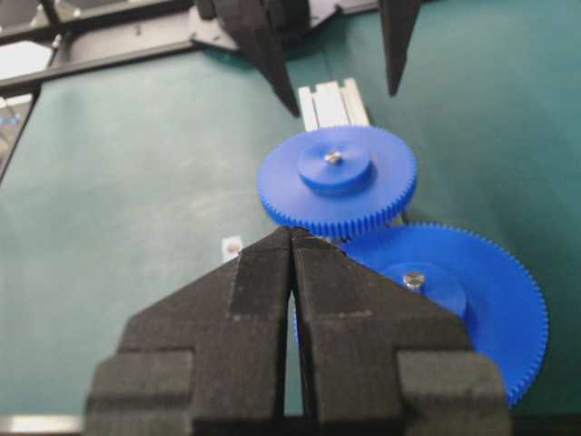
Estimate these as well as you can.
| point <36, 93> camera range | 0.949 m |
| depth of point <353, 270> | 0.118 m |
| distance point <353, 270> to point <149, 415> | 0.054 m |
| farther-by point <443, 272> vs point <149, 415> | 0.346 m |
